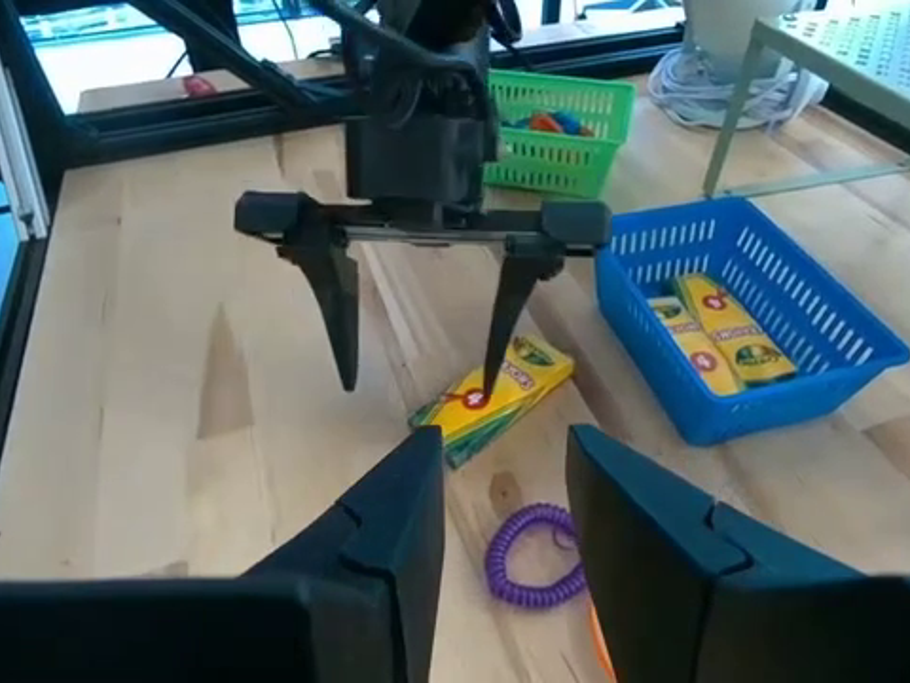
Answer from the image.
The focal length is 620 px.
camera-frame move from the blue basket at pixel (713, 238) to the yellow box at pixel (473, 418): 16.2 cm to the left, 10.9 cm down and 7.9 cm back
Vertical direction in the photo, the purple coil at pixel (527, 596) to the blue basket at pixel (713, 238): up.
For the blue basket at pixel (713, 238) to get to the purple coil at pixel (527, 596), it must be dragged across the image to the left.
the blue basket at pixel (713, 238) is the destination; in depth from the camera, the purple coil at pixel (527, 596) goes farther
